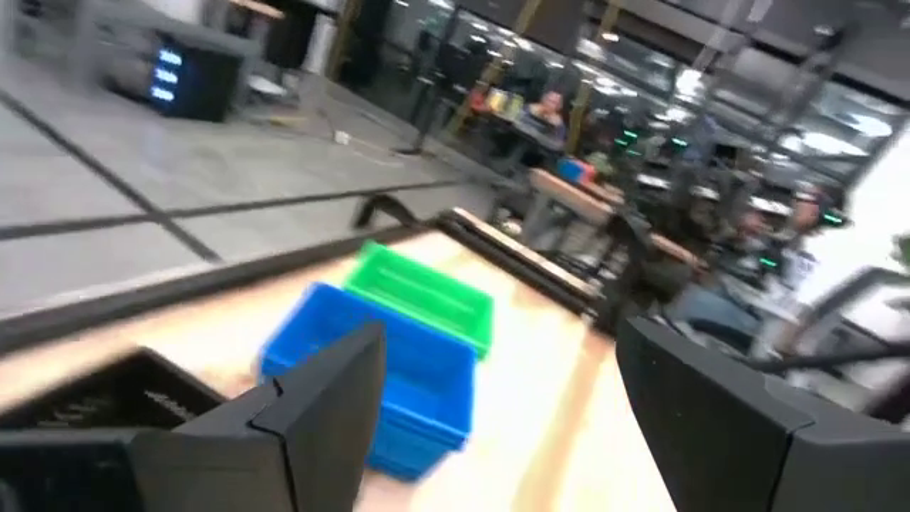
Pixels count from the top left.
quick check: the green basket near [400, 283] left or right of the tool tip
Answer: left
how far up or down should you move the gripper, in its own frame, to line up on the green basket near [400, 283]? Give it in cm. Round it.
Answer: down by 14
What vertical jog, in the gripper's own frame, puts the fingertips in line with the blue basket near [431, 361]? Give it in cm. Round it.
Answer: down by 17
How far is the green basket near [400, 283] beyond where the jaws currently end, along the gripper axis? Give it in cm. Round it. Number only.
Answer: 38
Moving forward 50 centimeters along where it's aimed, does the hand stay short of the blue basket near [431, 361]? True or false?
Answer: False
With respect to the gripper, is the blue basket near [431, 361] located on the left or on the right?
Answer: left
